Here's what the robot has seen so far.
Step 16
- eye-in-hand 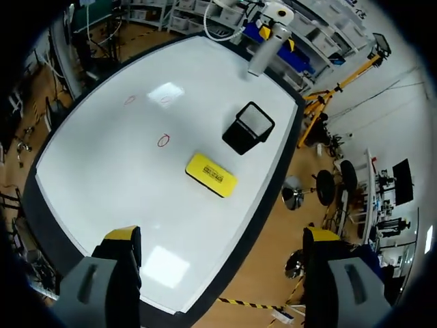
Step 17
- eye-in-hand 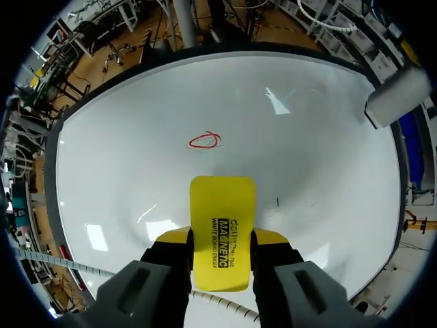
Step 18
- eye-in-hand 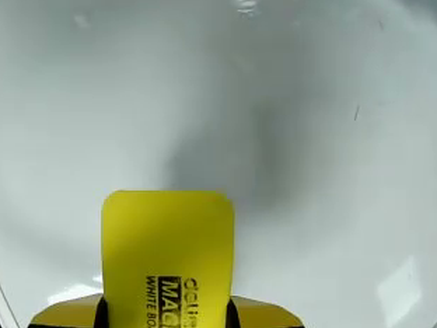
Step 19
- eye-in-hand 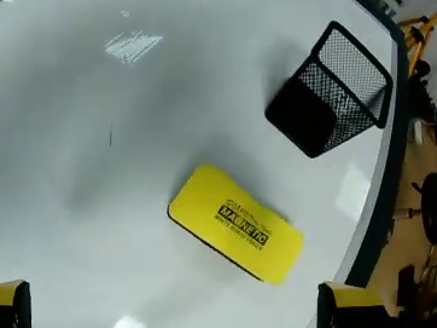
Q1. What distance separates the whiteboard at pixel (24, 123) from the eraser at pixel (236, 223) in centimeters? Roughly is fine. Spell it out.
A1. Twenty-one centimetres

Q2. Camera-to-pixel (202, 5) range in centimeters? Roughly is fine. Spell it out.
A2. Twenty-eight centimetres

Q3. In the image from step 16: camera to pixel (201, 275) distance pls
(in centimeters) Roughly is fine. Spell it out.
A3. Twenty-six centimetres

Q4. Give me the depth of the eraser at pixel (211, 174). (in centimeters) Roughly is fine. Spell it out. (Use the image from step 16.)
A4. Thirty centimetres

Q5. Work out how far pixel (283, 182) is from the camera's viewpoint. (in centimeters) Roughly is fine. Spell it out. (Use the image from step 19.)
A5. Twenty-four centimetres

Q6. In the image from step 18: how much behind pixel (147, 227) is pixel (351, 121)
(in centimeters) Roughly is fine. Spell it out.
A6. Fourteen centimetres

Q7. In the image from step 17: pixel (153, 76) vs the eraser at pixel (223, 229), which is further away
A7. Pixel (153, 76)

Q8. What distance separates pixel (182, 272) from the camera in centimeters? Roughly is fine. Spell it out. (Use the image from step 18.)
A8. Ten centimetres

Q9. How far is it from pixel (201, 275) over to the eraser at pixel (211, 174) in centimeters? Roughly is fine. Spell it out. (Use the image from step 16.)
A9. Twenty-four centimetres

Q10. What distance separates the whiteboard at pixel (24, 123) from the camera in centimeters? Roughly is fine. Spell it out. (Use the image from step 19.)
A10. Nineteen centimetres

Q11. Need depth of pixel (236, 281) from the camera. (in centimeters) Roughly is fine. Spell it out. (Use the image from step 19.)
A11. Twenty centimetres

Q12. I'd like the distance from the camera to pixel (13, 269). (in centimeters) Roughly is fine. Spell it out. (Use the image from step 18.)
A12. Seventeen centimetres

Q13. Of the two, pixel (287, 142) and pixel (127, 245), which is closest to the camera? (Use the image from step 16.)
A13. Pixel (127, 245)

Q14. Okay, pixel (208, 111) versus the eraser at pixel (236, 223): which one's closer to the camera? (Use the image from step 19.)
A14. The eraser at pixel (236, 223)

